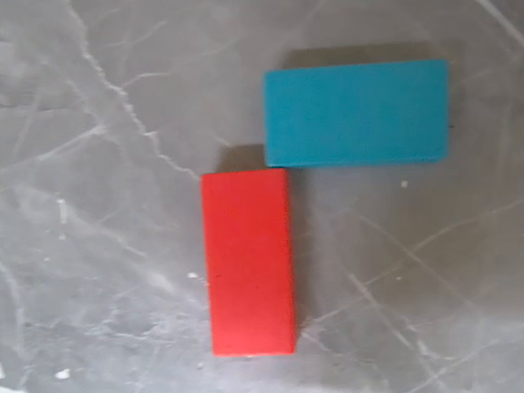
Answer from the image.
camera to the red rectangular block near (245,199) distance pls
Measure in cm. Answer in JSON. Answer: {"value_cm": 14.4}
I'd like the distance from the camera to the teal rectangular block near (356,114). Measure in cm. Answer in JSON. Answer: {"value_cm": 13.9}
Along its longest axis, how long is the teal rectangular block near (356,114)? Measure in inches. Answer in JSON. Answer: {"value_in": 2.4}
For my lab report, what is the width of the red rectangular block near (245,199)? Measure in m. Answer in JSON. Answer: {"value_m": 0.030}
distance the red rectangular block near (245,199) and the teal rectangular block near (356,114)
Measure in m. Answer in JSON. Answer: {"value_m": 0.046}
